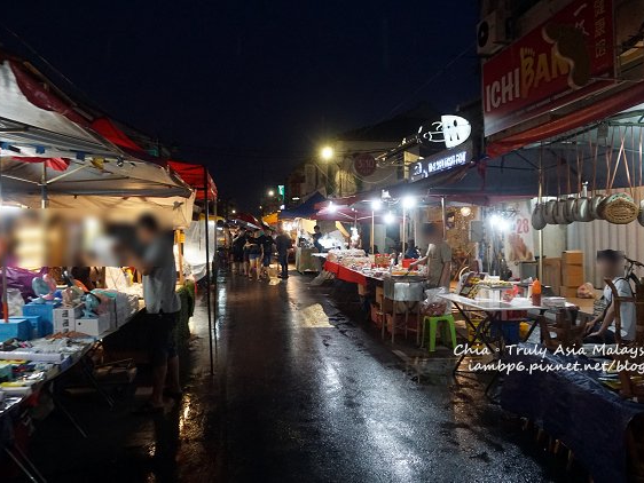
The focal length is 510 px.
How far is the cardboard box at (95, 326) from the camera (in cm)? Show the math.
Edges: (74, 329), (110, 323)
Real size ≈ 38.3 cm
Apparent size = √((110 - 74)² + (329 - 323)²) = 36 px
Distance = focal length · real size / apparent size = 510 · 38.3 / 36 = 542.6 cm
